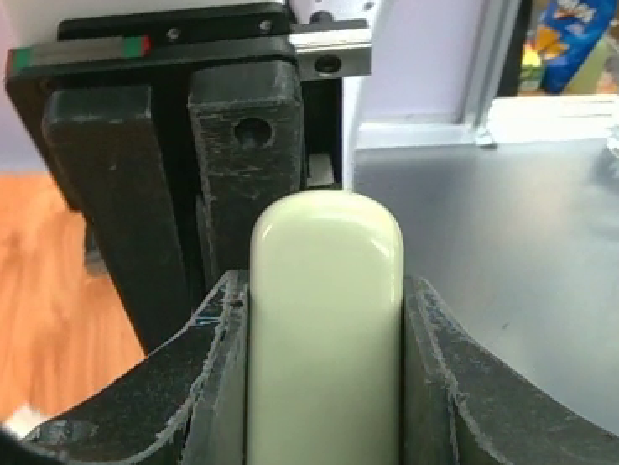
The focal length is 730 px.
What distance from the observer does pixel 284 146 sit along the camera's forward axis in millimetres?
143

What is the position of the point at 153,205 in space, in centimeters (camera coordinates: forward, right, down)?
(14.8, -3.2, -0.6)

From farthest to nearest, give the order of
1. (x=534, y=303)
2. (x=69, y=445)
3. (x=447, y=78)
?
(x=447, y=78)
(x=534, y=303)
(x=69, y=445)

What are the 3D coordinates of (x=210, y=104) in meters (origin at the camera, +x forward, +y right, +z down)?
(0.136, -0.019, -0.024)

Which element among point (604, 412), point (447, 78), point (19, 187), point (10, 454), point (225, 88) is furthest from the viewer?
point (447, 78)

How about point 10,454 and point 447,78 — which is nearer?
point 10,454

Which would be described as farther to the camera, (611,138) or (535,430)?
(611,138)

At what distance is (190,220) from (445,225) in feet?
1.96

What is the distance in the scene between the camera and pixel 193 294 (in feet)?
0.53

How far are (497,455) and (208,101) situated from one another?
92 millimetres

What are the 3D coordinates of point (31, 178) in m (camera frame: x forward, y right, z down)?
(0.754, -0.287, -0.056)

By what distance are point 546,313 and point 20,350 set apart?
455 millimetres

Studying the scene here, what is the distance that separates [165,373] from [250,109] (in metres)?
0.06

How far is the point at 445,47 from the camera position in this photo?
0.79 m

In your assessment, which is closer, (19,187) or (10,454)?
(10,454)

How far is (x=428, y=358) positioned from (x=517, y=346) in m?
0.56

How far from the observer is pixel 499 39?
773 mm

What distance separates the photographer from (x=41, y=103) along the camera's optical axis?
0.474 feet

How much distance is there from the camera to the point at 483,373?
0.10 m

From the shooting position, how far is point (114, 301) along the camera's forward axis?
0.65 m

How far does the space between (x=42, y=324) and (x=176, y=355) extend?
565 millimetres

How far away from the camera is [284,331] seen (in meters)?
0.12

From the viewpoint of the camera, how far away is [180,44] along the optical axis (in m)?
0.15
